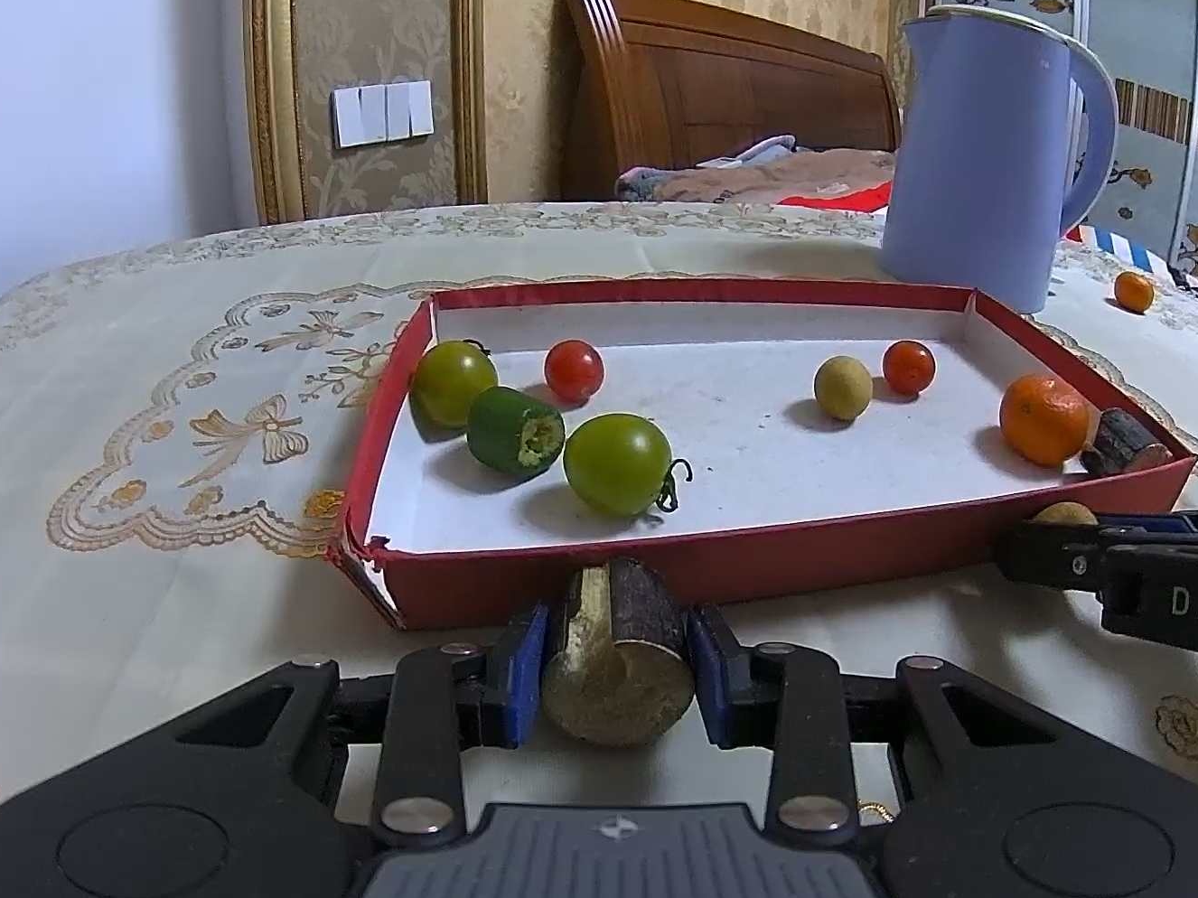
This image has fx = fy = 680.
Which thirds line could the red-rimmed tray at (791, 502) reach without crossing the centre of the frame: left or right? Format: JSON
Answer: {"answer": "right"}
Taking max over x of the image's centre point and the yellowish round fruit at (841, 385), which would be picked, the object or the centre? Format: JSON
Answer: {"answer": "the object"}
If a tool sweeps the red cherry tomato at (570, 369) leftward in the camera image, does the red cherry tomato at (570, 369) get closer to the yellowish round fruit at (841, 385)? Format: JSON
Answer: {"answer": "no"}
